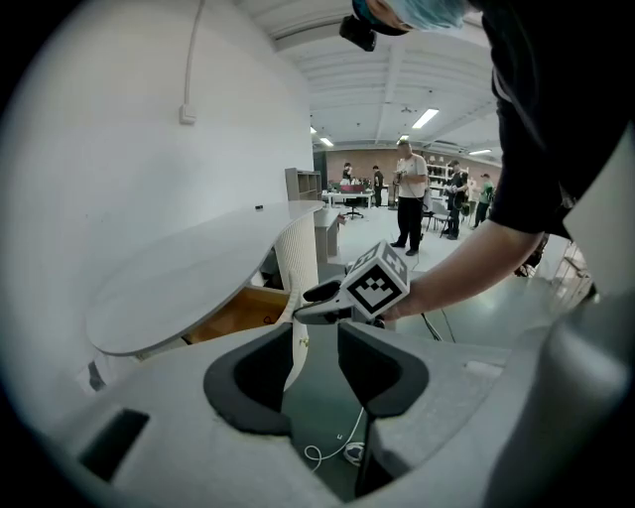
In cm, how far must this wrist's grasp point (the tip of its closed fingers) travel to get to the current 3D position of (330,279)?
20.1

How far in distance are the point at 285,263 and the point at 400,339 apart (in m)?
0.969

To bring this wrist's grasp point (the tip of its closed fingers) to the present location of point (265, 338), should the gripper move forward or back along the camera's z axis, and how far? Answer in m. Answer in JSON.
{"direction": "back", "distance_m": 0.028}

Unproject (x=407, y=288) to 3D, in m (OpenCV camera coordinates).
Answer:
(0.113, 0.048, 0.170)

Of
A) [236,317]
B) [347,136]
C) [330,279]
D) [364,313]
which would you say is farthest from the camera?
[347,136]

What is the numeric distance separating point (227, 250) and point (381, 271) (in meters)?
0.337

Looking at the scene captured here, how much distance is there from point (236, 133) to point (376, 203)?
5.359 metres

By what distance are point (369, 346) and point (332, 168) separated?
644.0 cm

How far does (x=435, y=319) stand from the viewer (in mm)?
834

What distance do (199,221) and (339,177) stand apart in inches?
230.52

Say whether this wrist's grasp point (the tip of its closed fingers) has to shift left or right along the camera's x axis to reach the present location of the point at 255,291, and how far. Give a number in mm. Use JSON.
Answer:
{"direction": "left", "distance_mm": 195}

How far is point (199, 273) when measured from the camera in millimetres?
247

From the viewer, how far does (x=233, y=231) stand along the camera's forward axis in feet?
1.532

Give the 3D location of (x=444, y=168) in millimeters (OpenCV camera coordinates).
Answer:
(5354, -3494, 4781)

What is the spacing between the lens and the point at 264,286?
4.242 feet

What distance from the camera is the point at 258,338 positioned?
0.266 feet

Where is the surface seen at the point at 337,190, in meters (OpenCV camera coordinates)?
(0.620, -1.893, 4.497)

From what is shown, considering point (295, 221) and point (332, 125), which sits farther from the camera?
point (332, 125)

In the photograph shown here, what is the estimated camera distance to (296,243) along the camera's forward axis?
927 millimetres

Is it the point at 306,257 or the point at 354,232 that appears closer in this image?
the point at 306,257

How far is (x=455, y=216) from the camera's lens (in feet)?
9.526

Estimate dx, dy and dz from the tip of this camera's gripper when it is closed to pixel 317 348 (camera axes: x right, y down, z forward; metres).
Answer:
(-0.009, 0.563, 0.724)

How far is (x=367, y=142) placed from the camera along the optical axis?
5.197 metres

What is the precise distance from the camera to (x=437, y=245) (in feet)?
9.030

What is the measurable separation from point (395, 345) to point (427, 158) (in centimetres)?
798.9

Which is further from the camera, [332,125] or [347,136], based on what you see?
[347,136]

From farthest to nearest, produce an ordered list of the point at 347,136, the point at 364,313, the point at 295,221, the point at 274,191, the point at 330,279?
1. the point at 347,136
2. the point at 274,191
3. the point at 295,221
4. the point at 330,279
5. the point at 364,313
